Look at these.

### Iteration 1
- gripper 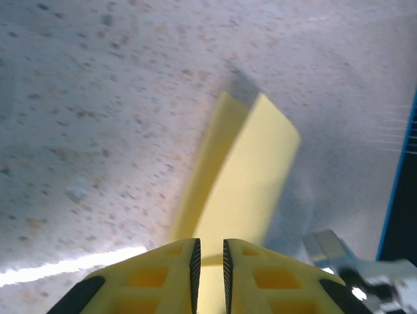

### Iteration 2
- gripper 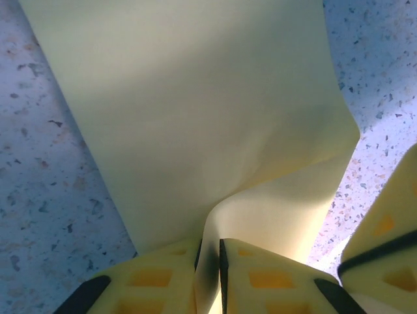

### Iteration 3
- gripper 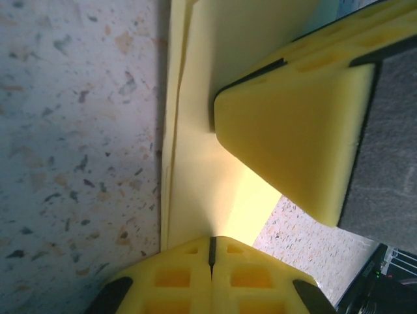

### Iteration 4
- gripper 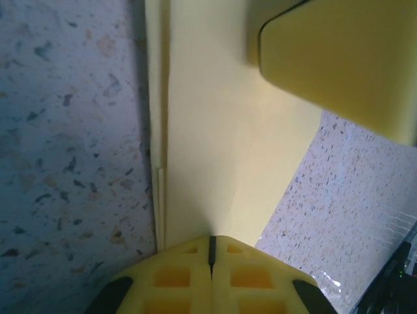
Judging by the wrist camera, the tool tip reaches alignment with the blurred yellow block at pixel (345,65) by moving up.
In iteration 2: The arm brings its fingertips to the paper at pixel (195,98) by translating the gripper 0.6 centimeters to the left, 5.1 centimeters up and 1.7 centimeters forward.
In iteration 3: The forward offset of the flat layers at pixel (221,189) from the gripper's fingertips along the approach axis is 0.8 centimeters.
